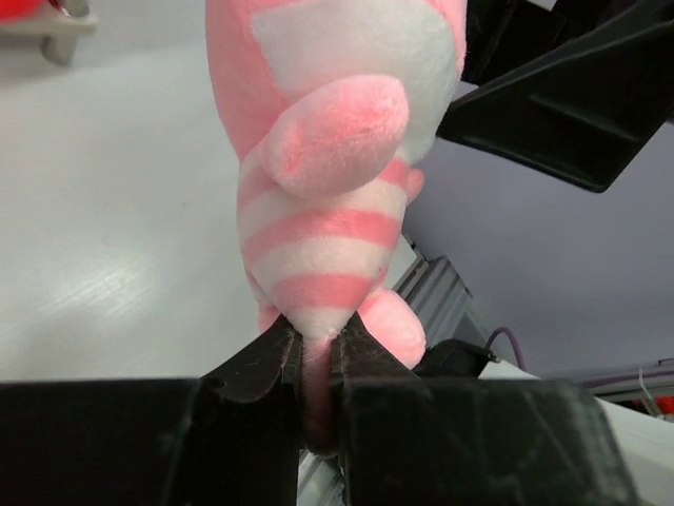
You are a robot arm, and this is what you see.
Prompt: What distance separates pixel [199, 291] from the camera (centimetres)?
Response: 40.7 cm

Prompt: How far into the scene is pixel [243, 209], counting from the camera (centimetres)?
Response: 12.5 cm

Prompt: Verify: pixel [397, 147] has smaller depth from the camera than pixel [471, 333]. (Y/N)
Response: Y

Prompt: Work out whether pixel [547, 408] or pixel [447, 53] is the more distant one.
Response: pixel [447, 53]

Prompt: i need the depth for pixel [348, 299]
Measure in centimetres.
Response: 11.7 cm

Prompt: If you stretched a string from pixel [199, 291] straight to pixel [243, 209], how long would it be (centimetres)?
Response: 30.6 cm

